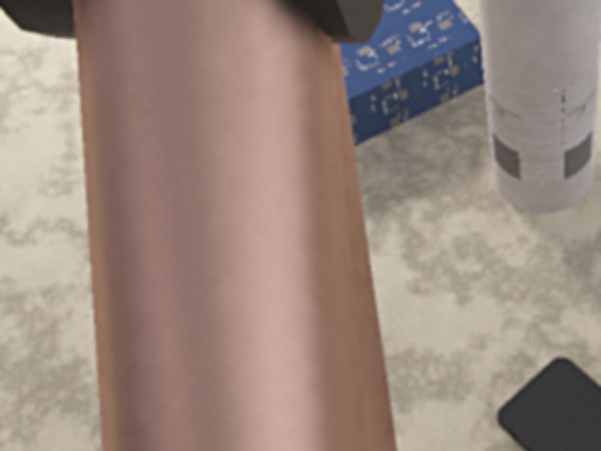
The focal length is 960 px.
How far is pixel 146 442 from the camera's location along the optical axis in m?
0.230

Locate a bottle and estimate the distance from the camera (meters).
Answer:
(541, 41), 0.643 meters

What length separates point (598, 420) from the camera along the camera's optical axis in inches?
27.02

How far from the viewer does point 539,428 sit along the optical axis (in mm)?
694

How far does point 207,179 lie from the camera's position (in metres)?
0.233

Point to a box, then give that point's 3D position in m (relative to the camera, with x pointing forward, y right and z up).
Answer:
(411, 61), at (0.856, 0.100, 0.145)

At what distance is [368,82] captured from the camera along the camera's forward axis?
2.796 feet

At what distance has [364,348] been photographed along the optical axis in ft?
1.193

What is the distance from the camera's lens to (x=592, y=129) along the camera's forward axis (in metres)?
0.747

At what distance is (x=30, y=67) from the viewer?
3.430ft
